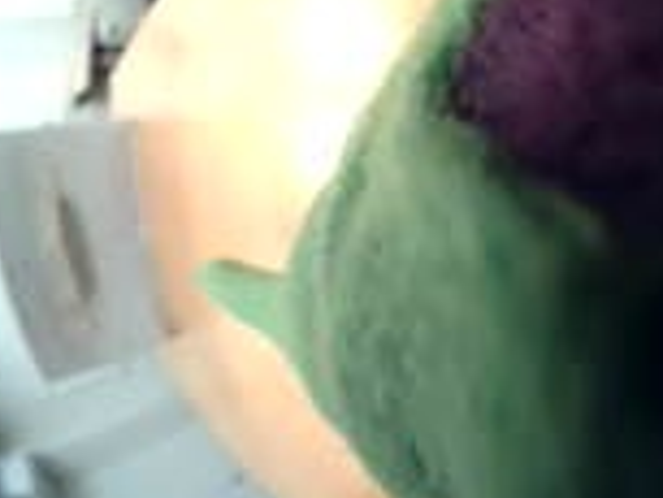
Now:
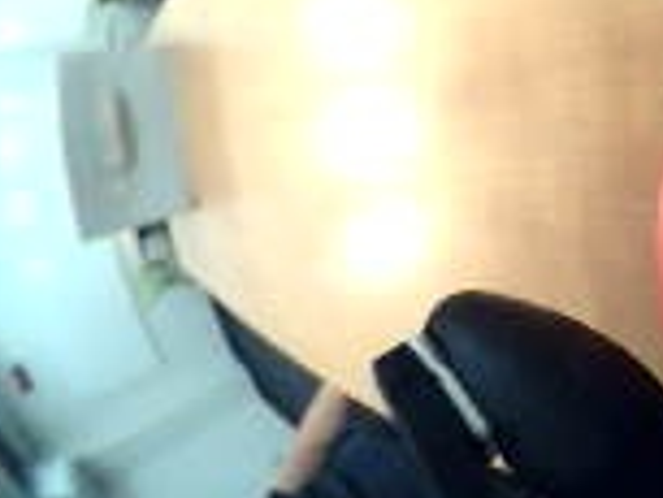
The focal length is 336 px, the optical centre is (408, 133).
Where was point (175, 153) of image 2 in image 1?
[145, 275]
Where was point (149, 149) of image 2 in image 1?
[111, 273]
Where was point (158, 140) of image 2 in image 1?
[122, 260]
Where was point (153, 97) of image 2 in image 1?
[114, 202]
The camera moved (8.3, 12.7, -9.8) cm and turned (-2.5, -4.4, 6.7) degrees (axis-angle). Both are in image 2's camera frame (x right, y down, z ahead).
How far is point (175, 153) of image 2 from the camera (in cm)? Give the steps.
Match in image 1: (145, 275)
Lens distortion: too large to triangulate
Depth by eye ≈ 37.7 cm
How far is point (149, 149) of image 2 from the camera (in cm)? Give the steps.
Match in image 1: (111, 273)
Lens distortion: too large to triangulate
Depth by eye ≈ 34.9 cm
